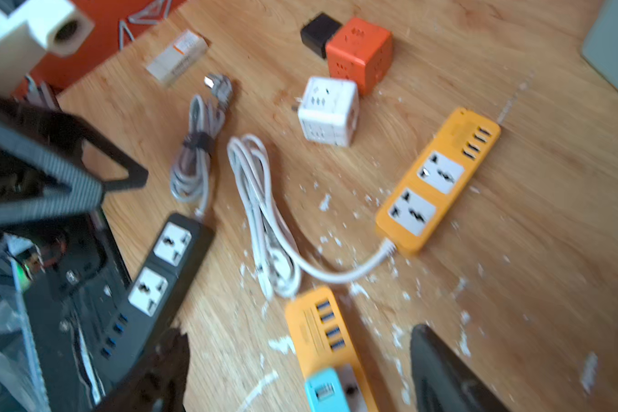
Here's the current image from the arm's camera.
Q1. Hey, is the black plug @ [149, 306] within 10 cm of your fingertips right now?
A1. Nope

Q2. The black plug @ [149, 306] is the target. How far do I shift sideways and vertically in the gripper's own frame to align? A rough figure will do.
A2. Left by 6 in, then down by 7 in

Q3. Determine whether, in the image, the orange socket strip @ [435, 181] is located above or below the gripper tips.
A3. Above

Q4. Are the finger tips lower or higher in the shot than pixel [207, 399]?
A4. Higher

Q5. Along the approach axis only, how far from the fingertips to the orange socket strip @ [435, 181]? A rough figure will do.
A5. 8 in

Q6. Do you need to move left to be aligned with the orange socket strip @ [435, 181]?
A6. Nope

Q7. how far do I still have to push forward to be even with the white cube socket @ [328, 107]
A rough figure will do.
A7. 11 in

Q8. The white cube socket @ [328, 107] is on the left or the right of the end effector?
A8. Right

